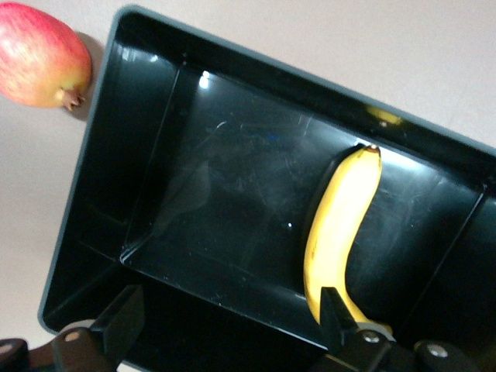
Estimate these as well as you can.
Interpolating halfway from the banana at pixel (353,184) toward the pinkish fruit at pixel (45,61), is the new point to the left or right of where you started? -> Left.
If this picture were rotated 90 degrees counterclockwise, which of the pinkish fruit at pixel (45,61) or the banana at pixel (353,184) would be further left? -> The pinkish fruit.
If someone pokes the right side of the banana at pixel (353,184) from the camera's perspective, does it slide farther or closer with respect to the pinkish fruit at pixel (45,61)? -> Closer.
In a NumPy image array indexed as img[row, col] with row 0 at the top, is the row index of the banana at pixel (353,184) larger than that of the pinkish fruit at pixel (45,61)? -> Yes.
